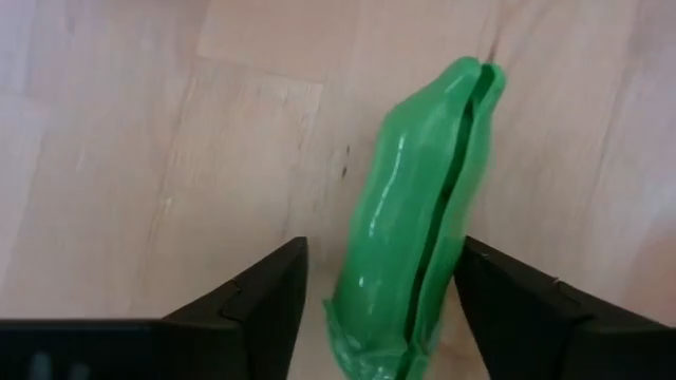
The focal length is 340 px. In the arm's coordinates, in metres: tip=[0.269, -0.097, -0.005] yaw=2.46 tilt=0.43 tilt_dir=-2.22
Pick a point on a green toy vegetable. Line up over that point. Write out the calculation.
Green toy vegetable: at (416, 221)
Going straight down, the gripper lands at: (372, 253)
Error right in the image: about 0.007 m
Error up in the image: about 0.010 m
Image right, in the arm's axes = (cos(yaw), sin(yaw)) = (cos(2.46), sin(2.46)) = (-0.777, 0.630)
Image up, in the arm's axes = (-sin(yaw), cos(yaw)) = (-0.630, -0.777)
Move = error right * image right + error up * image up = 0.007 * (-0.777, 0.630) + 0.010 * (-0.630, -0.777) = (-0.012, -0.003) m
Goal = tip + move = (0.269, -0.097) + (-0.012, -0.003) = (0.257, -0.100) m
Length of the move = sqrt((-0.012)^2 + (-0.003)^2) = 0.012 m
Lined up before the move (within 0.02 m)? 0.012 < 0.02, so yes
